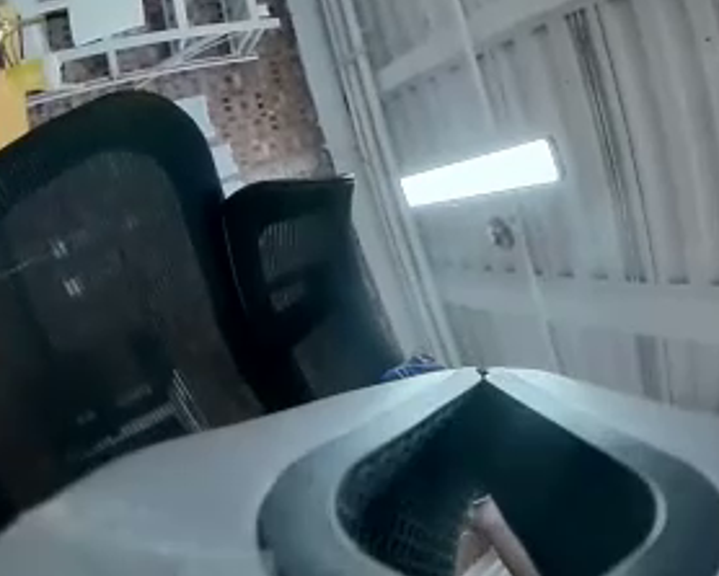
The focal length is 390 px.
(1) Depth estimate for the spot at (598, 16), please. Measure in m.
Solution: 1.28
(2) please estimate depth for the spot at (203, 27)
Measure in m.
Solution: 1.84
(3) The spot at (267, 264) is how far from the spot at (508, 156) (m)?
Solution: 1.47
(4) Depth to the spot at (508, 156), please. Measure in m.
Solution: 1.53
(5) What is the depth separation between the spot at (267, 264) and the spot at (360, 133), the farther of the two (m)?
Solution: 2.40
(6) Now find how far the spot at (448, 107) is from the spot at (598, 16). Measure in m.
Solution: 1.15
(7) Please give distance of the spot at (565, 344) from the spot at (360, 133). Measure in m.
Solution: 2.12
